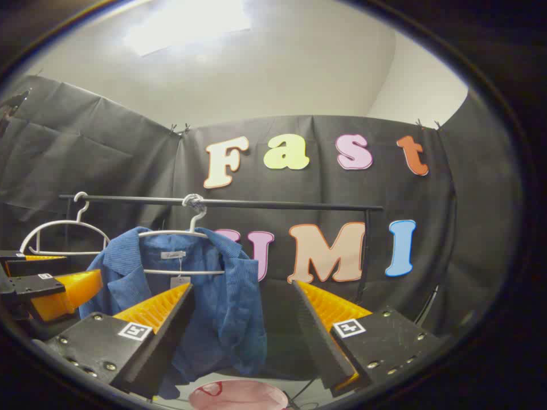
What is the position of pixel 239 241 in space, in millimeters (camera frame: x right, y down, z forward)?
(-161, 199, 838)

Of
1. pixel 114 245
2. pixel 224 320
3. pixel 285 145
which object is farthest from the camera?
pixel 285 145

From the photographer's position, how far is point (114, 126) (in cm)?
54.8

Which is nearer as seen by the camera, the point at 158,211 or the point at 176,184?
the point at 158,211

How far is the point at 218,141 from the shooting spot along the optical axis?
3.425 ft

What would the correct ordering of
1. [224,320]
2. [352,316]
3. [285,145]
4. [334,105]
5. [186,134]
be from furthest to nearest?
[334,105] → [186,134] → [285,145] → [224,320] → [352,316]

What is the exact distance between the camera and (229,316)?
342 millimetres

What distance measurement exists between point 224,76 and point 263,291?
6.534 ft

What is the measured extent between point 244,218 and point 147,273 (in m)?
0.60

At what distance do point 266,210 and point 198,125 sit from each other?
3.011ft

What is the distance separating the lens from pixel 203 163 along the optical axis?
3.297 ft

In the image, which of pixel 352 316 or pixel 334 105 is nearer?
pixel 352 316

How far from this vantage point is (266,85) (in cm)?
147.1

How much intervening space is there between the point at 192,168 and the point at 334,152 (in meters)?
0.83

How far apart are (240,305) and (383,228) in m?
0.75

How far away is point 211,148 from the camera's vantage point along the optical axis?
3.367 feet

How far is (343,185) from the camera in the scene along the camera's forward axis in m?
0.85

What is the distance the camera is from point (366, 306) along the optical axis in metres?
0.66

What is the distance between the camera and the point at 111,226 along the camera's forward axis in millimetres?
557

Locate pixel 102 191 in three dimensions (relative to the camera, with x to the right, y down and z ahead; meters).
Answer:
(-0.719, -0.074, 0.518)

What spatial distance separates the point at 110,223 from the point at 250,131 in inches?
38.22

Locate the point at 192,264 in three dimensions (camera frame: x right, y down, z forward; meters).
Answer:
(-0.181, 0.155, 0.364)

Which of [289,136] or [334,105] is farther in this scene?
[334,105]
